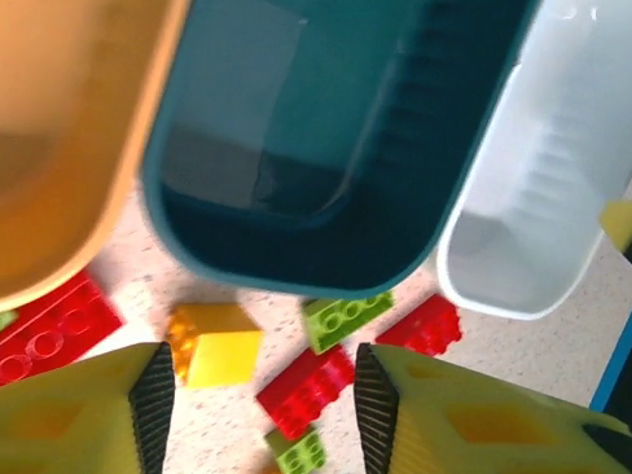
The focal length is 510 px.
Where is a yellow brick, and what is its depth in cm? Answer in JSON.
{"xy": [213, 342], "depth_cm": 25.2}
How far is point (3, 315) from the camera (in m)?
0.209
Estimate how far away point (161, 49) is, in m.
0.164
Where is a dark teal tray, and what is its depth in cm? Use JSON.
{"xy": [336, 42], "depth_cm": 27.0}
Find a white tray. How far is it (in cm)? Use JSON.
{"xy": [556, 158], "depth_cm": 37.3}
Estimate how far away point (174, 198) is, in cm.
24.8
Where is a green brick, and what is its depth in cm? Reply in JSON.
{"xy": [346, 317], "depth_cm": 32.3}
